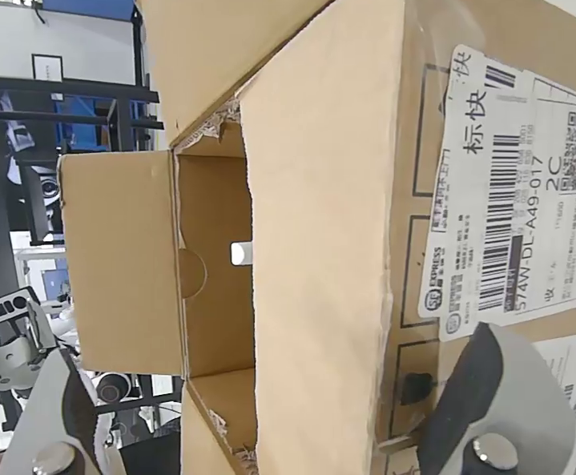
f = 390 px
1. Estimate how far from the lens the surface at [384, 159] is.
Close to 0.105 m.
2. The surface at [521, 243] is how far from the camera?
It's about 0.129 m away.
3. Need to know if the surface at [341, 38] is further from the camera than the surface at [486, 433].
Yes
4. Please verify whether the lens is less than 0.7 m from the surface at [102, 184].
Yes
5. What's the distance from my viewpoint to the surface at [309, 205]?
It's 0.138 m away.
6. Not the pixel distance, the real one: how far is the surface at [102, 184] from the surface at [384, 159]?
I get 0.374 m.
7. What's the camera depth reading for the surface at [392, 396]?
The surface at [392, 396] sits about 0.113 m away.
